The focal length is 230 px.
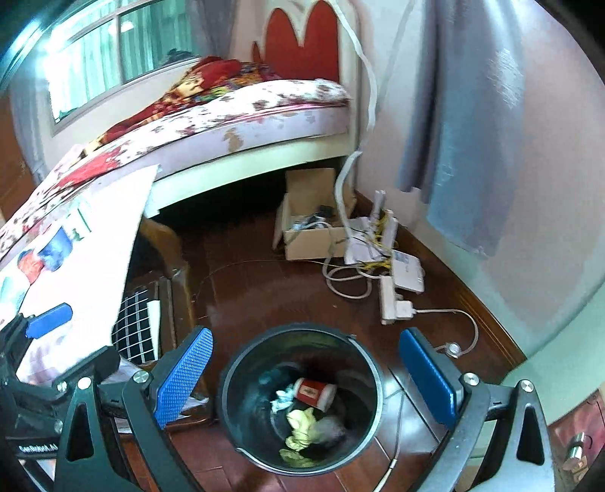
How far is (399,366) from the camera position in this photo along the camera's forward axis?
1.688 ft

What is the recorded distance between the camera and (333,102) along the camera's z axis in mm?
661

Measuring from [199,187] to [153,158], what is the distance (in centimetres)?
18.8

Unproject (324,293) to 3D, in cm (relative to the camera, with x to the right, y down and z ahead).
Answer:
(6.0, 9.9, 70.0)

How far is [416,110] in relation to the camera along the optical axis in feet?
1.17

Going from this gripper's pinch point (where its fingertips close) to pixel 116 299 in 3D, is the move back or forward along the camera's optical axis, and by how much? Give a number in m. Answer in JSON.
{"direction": "forward", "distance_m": 0.064}

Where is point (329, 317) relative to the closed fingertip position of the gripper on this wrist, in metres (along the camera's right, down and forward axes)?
(0.071, 0.124, 0.512)

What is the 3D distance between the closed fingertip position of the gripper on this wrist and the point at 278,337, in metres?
0.25

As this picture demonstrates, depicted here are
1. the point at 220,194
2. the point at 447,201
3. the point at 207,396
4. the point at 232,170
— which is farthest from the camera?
the point at 220,194

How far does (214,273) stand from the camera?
31.09 inches

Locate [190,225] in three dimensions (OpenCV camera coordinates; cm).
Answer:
(-55.1, -16.8, 101.7)

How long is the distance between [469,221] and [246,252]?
731mm

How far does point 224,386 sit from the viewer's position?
293mm

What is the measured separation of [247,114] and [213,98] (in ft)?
2.38

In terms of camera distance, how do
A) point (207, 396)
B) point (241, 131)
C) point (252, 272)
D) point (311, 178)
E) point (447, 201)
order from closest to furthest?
point (447, 201) < point (207, 396) < point (241, 131) < point (252, 272) < point (311, 178)

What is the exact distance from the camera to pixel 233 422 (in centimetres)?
26.8

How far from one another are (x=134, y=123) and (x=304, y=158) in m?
1.29

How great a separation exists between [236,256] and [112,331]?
52.8 cm

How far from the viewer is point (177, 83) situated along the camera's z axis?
1.17 meters

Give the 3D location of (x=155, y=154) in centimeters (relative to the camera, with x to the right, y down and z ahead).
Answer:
(-43.1, -30.7, 51.9)

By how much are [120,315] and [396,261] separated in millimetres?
904

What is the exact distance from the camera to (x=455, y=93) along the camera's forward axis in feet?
0.84

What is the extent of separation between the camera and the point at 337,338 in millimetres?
343

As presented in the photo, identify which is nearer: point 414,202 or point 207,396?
point 207,396

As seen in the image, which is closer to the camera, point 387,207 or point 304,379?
point 304,379

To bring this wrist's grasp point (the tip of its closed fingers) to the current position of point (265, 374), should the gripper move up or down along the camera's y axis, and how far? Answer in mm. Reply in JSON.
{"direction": "down", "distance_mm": 192}
